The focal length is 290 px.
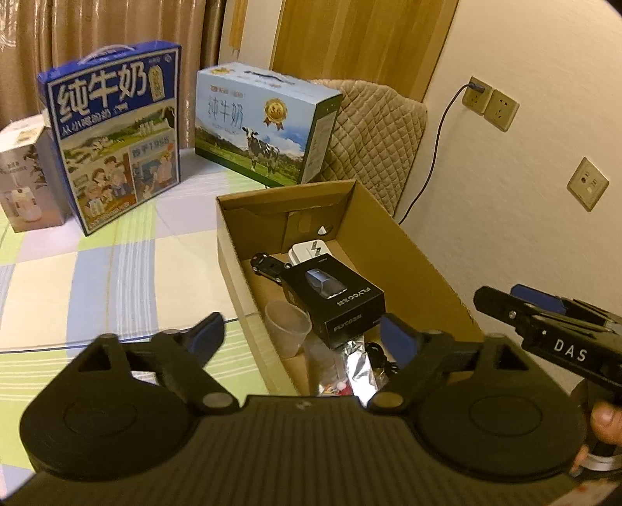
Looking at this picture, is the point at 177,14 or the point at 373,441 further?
the point at 177,14

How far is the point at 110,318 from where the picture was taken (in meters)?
0.325

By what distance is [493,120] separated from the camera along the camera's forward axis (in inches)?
22.94

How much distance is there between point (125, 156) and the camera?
0.391 meters

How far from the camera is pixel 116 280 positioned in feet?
1.200

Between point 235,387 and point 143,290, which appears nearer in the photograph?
point 235,387

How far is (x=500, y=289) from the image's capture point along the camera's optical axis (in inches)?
25.92

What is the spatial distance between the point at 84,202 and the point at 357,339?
17.75 inches

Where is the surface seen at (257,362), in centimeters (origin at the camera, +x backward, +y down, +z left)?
(-32.3, 13.6, 5.4)

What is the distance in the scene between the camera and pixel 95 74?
0.260 meters

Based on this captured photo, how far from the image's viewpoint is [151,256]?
410mm

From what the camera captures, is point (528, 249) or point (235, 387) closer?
point (235, 387)

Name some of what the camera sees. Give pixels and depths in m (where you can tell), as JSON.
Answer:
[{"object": "checked cloth", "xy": [116, 272], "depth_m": 0.374}, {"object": "black FLYCO box", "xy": [334, 299], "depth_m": 0.319}, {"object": "foil packet", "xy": [359, 366], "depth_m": 0.300}, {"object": "clear plastic cup", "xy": [287, 327]}, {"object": "white charger", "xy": [308, 251], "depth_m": 0.438}, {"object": "black toy car", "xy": [268, 267], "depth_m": 0.421}]

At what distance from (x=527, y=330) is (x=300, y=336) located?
0.221m

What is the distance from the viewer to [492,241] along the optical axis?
669 millimetres

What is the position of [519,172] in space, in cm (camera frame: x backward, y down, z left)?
(-55.6, -18.5, -53.3)

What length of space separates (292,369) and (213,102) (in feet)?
1.643

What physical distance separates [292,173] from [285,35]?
32.5 centimetres
